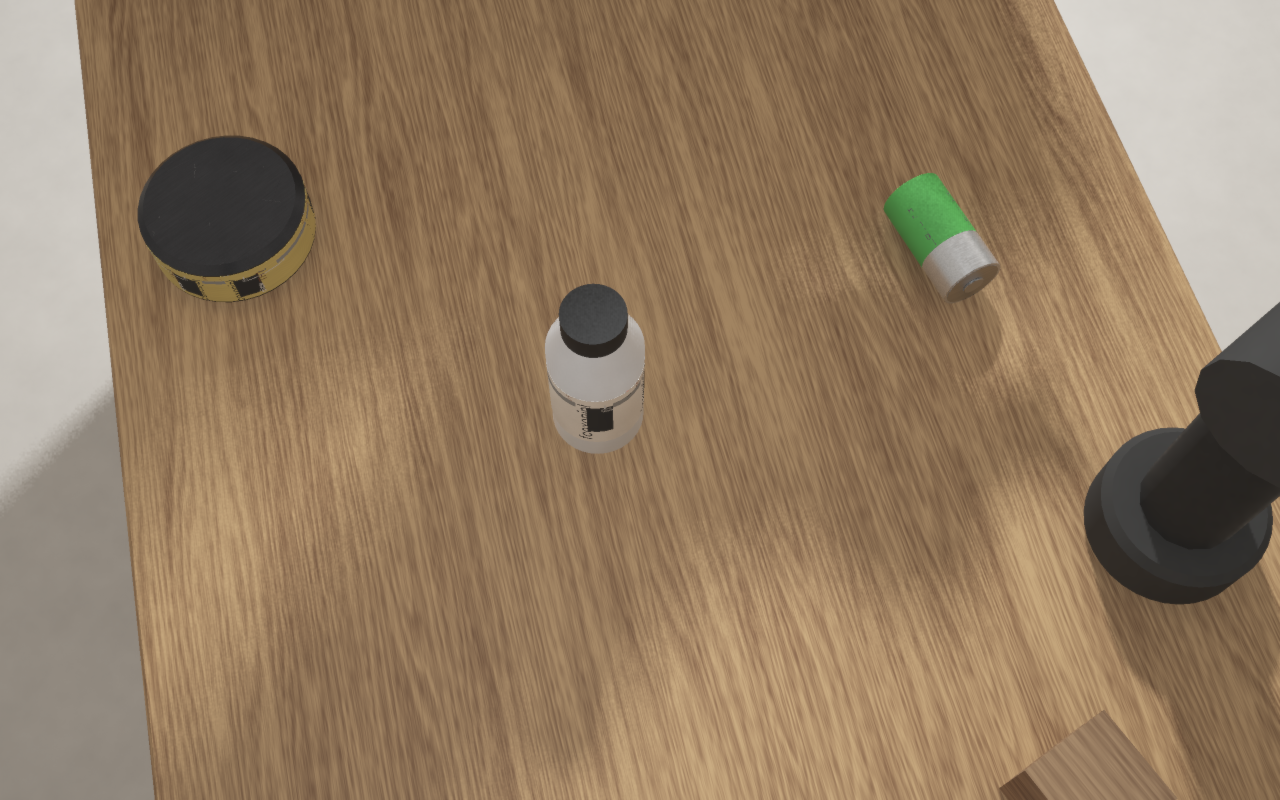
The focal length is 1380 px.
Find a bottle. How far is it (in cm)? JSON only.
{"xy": [596, 370], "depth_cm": 61.2}
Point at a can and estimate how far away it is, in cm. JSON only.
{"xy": [227, 218], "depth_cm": 69.9}
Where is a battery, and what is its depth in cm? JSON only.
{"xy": [941, 238], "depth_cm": 70.2}
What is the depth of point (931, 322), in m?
0.72
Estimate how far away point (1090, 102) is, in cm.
77.6
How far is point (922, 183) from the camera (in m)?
0.71
